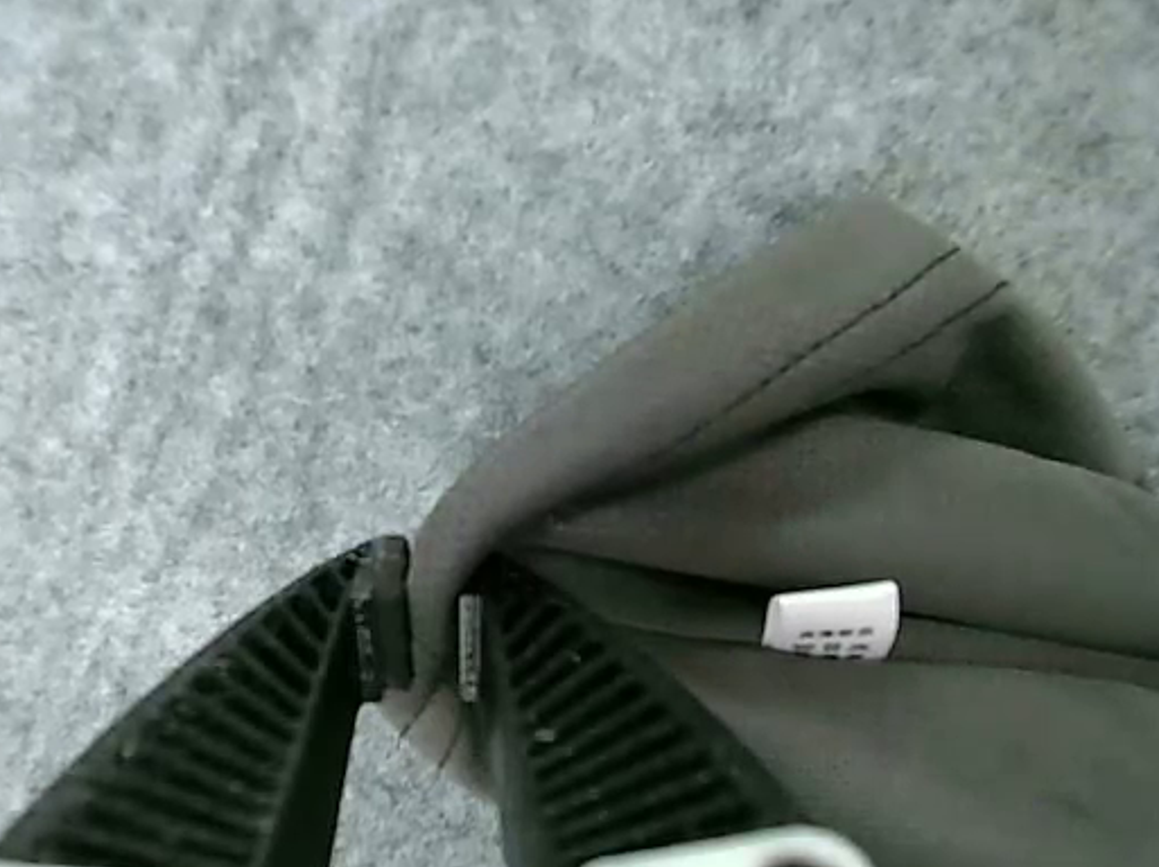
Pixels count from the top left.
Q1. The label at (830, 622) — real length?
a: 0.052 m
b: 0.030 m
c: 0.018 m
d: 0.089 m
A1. c

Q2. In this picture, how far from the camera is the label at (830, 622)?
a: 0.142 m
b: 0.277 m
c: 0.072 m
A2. a

